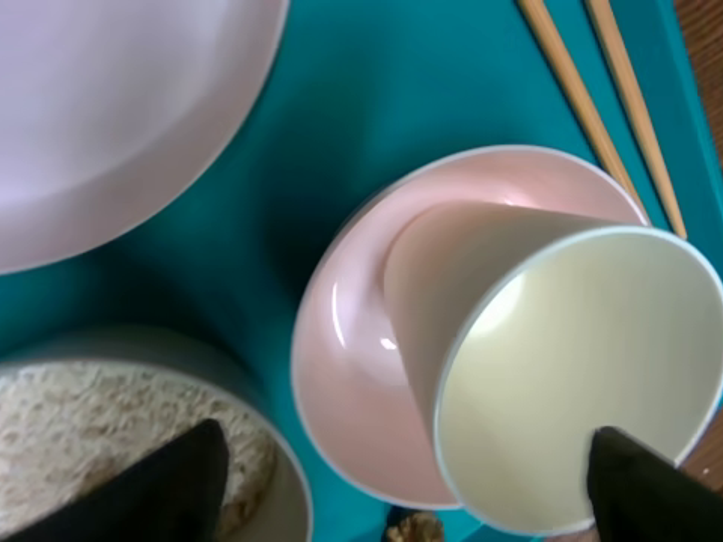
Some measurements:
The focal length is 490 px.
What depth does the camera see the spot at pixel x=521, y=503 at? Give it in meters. 0.114
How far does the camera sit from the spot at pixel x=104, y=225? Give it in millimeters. 143
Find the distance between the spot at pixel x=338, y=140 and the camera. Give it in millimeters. 164
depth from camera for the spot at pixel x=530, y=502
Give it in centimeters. 11.5
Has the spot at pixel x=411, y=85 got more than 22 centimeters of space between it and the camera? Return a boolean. false
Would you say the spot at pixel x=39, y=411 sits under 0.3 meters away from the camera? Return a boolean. true
